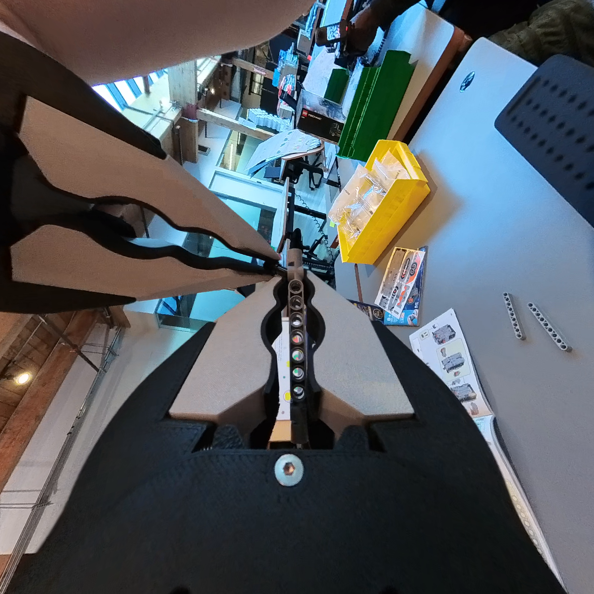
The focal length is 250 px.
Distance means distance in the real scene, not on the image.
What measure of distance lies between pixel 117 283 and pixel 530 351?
0.462 m

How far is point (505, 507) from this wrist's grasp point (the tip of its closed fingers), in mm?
125

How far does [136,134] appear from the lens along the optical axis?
9.1cm

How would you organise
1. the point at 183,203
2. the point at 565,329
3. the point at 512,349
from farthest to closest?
the point at 512,349 > the point at 565,329 > the point at 183,203

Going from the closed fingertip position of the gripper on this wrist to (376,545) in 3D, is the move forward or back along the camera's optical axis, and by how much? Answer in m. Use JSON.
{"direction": "back", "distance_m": 0.112}

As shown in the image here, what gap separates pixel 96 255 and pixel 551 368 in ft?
1.524

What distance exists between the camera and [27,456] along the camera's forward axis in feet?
10.943

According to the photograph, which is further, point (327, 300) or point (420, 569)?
point (327, 300)

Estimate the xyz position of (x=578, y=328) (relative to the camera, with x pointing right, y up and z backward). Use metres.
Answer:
(0.334, -0.037, -0.296)

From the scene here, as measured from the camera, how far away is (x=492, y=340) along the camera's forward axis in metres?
0.389

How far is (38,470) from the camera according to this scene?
3.302 m

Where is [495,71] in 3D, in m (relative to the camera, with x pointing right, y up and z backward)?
(0.382, 0.434, -0.480)

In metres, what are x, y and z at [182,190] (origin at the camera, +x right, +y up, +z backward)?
(-0.046, 0.043, -0.101)

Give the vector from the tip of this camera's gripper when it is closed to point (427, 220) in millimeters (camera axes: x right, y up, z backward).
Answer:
(307, 165, -431)

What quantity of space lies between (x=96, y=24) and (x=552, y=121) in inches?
20.33

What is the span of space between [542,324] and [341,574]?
16.70 inches

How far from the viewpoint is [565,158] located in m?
0.324

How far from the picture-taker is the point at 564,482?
28.2 cm

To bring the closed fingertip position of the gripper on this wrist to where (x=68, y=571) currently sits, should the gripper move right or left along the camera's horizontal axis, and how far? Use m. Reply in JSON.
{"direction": "left", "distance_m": 0.035}

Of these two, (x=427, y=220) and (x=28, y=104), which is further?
(x=427, y=220)

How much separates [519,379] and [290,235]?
8.664ft

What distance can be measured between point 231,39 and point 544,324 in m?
0.448

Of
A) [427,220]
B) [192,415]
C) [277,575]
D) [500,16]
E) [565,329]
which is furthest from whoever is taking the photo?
[500,16]

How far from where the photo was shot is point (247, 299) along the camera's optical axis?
0.357 ft

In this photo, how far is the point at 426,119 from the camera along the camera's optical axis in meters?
0.668

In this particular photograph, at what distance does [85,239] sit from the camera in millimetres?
96

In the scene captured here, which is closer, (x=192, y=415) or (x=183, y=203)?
(x=192, y=415)
